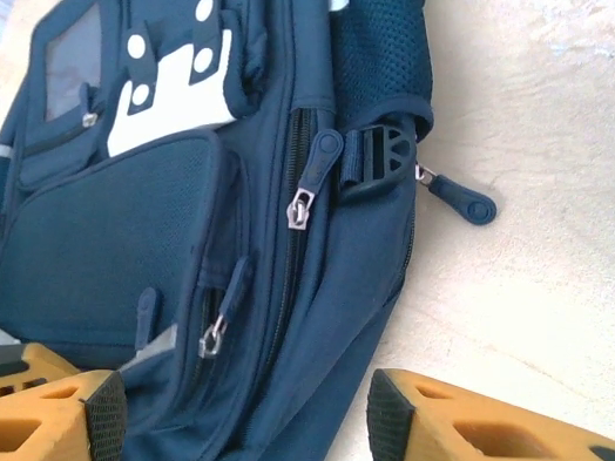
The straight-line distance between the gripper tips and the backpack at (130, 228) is 15.8 centimetres.
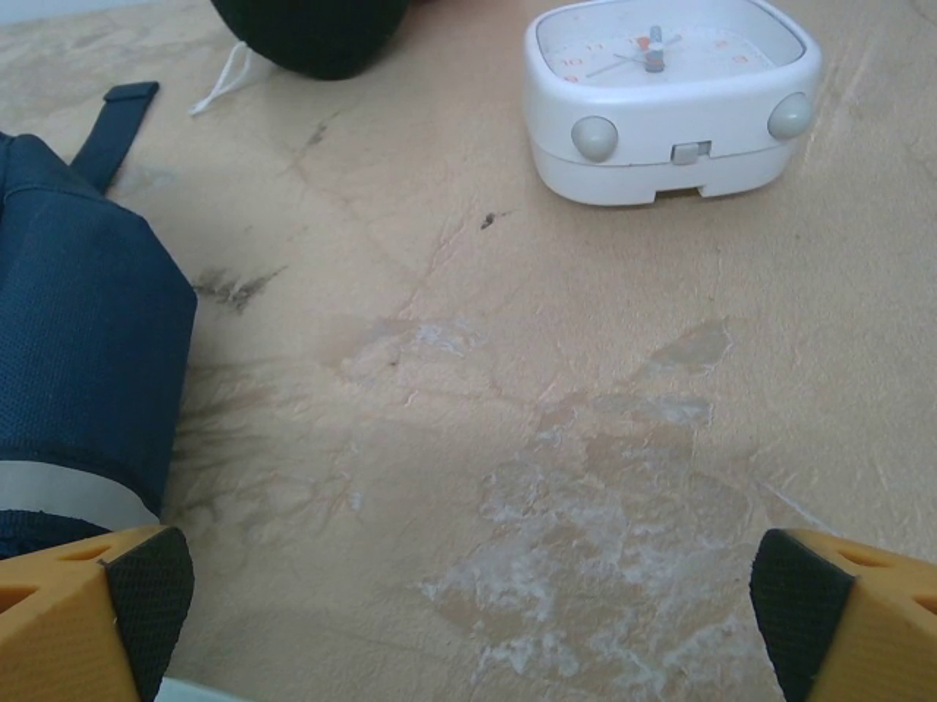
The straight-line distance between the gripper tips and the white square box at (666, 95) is 14.8 centimetres.
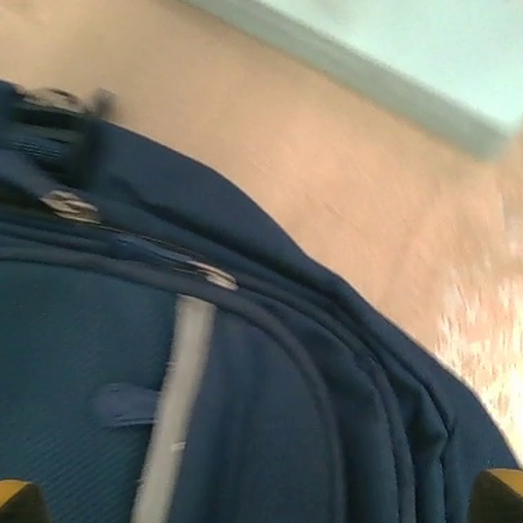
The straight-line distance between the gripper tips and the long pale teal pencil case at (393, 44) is 21.2 centimetres.
